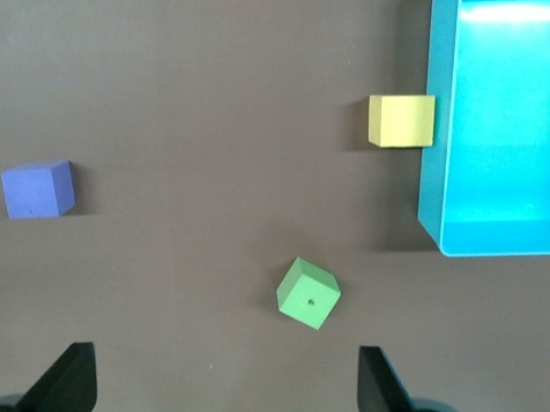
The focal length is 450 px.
Does the spot at pixel (388, 115) or the spot at pixel (88, 286) sit farther from the camera? Answer in JSON.
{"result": "spot at pixel (88, 286)"}

Compute the depth of the spot at pixel (290, 110) in camera coordinates. In inches, please. Answer in JSON.
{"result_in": 23.0}

How far does the spot at pixel (370, 292) lie from the point of view of this shot, in inches? Answer in JSON.
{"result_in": 26.0}

From this vantage point, how far off is the spot at pixel (292, 167), in inches? Answer in JSON.
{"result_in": 23.8}

I want to know how far the spot at pixel (35, 380) is from the camera. In inches, please. Answer in JSON.
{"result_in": 26.5}

